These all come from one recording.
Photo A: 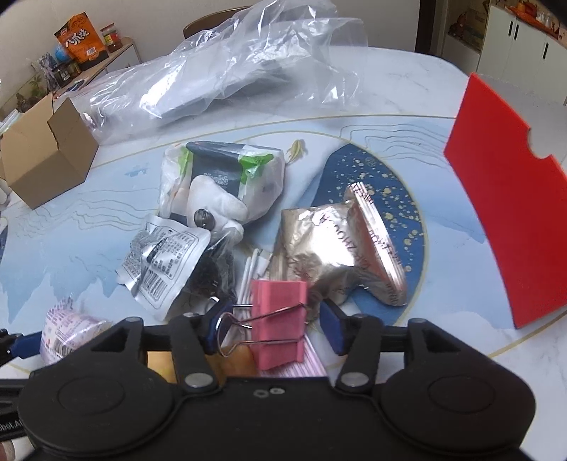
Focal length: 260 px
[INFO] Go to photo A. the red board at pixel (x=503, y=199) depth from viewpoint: 160 millimetres
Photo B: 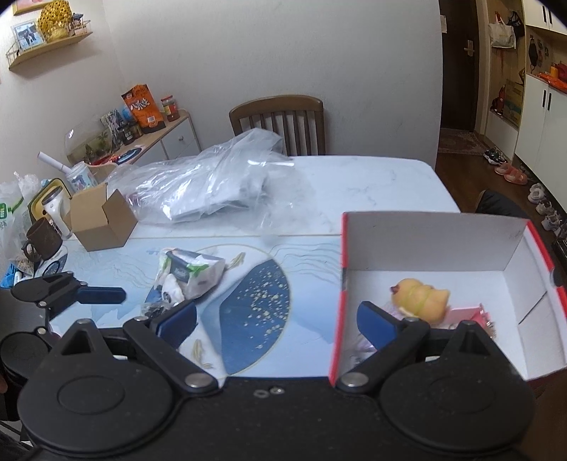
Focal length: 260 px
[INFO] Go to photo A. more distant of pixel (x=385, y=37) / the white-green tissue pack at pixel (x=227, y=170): pixel (x=385, y=37)
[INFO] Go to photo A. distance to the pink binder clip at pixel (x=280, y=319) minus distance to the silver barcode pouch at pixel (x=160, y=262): -35 millimetres
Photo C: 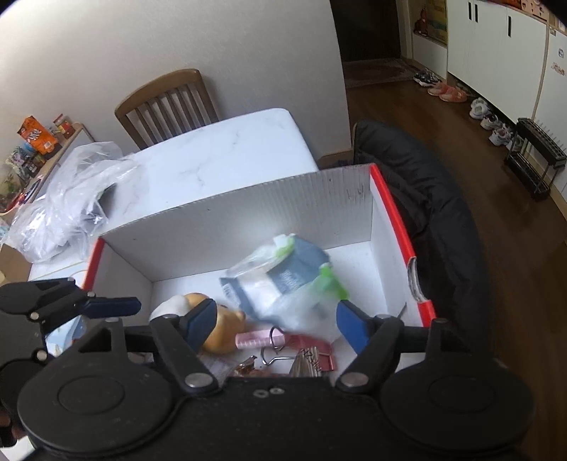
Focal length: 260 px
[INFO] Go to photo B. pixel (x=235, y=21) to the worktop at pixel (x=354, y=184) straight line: 1001 millimetres
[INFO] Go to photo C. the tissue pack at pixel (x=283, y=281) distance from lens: 212 millimetres
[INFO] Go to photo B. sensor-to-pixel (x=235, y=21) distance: 867 millimetres
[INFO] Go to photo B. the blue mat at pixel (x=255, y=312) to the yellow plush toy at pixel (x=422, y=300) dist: 220 millimetres
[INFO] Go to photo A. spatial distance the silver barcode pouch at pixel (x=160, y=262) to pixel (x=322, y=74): 244 millimetres
